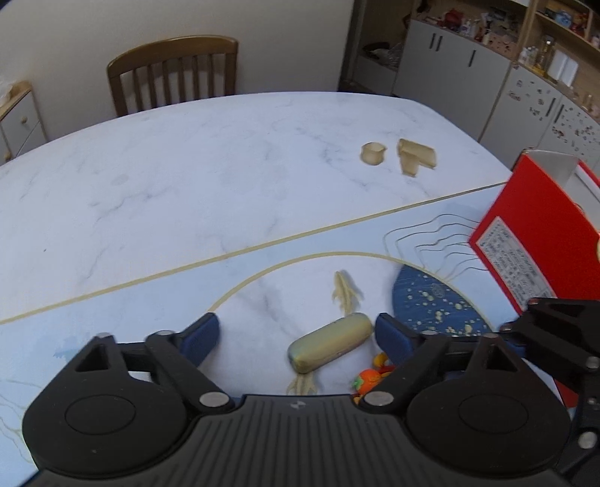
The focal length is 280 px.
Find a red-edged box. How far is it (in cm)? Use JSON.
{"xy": [536, 241], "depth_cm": 16.6}
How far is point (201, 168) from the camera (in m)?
0.263
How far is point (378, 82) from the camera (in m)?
2.334
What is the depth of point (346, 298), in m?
0.190
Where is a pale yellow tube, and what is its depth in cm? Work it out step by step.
Location: (319, 347)
Edge pixels: (322, 326), (337, 357)
Size in the image = √((337 − 322)² + (357 − 326)²) = 34 px
Actual size ≈ 1.9 cm
Depth = focal length × actual size / size in the image = 280 × 1.9 / 34 = 15.6 cm
